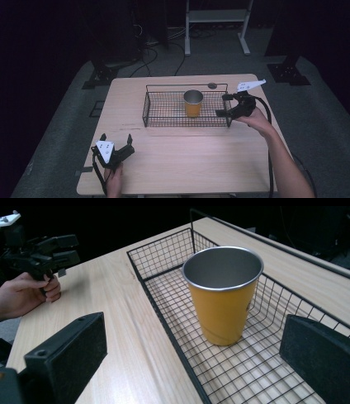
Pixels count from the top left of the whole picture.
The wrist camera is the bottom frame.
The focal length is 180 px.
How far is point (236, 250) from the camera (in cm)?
21.7
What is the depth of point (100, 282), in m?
0.443
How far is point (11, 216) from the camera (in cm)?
31.7
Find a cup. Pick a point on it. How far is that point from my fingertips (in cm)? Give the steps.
Where the fingertips would meet: at (188, 315), depth ~ 11.2 cm
Cup: at (223, 301), depth ~ 17.8 cm
Forward = object depth - fingertip depth = 17.8 - 11.2 = 6.6 cm
Right of the fingertips ~ 3.9 cm
Down from the fingertips ~ -1.0 cm
Straight-line distance = sqrt(forward**2 + right**2 + down**2) = sqrt(6.6**2 + 3.9**2 + (-1.0)**2) = 7.7 cm
